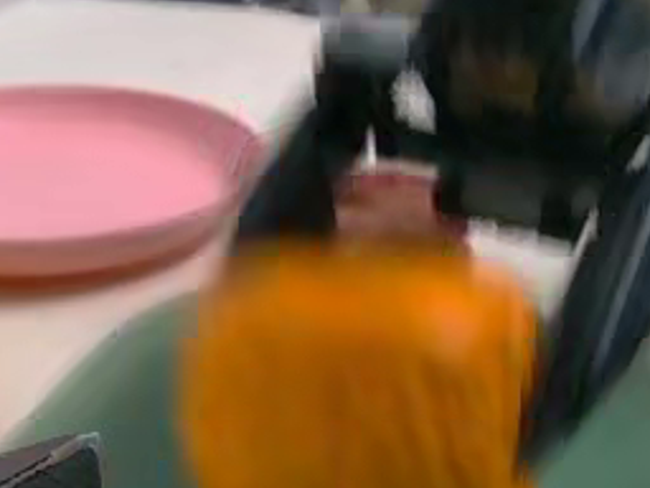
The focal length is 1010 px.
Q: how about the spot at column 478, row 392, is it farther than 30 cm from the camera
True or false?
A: False
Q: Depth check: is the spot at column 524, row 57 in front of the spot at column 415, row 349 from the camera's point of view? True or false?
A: False
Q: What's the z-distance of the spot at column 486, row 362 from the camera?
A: 15.2 cm
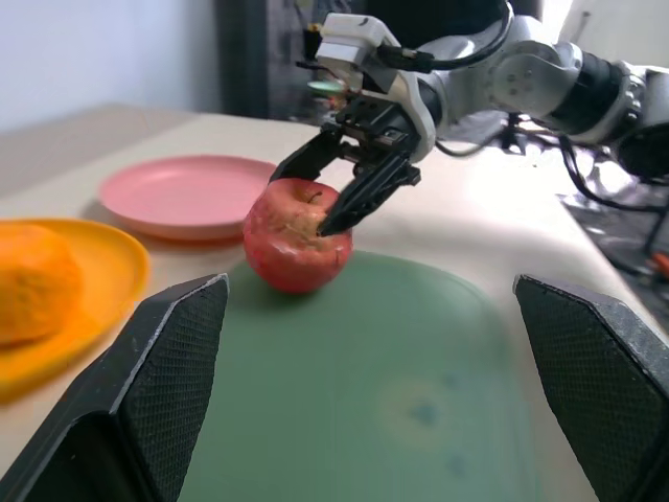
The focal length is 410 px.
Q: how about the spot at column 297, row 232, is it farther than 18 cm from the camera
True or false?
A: True
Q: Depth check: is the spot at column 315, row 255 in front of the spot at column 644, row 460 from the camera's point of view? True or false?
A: False
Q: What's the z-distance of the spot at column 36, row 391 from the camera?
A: 20.9 cm
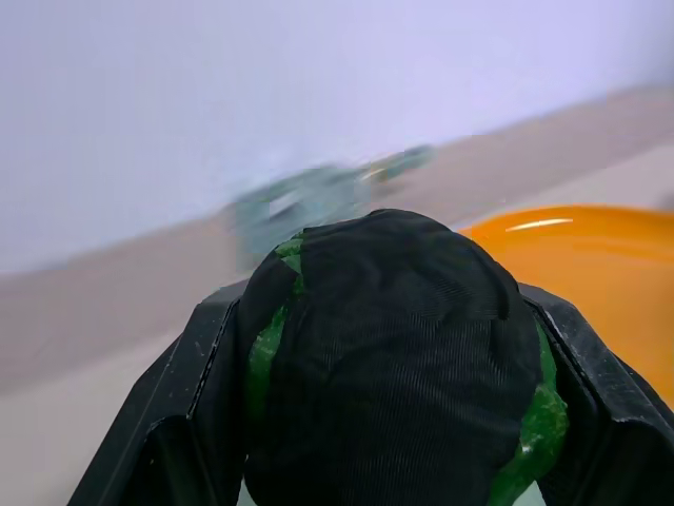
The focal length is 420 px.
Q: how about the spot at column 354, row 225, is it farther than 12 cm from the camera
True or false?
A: False
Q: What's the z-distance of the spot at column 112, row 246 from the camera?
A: 39.6 cm
